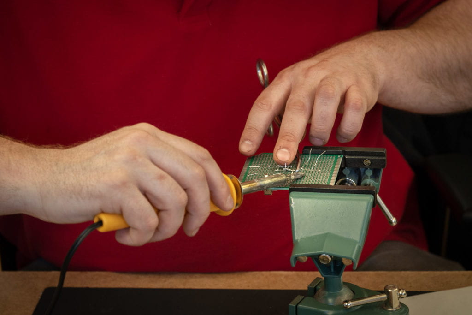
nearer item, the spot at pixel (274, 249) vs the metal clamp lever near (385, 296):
the metal clamp lever near (385, 296)
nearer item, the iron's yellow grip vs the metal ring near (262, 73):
the iron's yellow grip
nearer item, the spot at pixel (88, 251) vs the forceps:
the forceps
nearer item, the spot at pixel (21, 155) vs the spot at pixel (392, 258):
the spot at pixel (21, 155)
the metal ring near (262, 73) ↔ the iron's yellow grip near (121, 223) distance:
211mm
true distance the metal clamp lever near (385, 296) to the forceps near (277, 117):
222mm
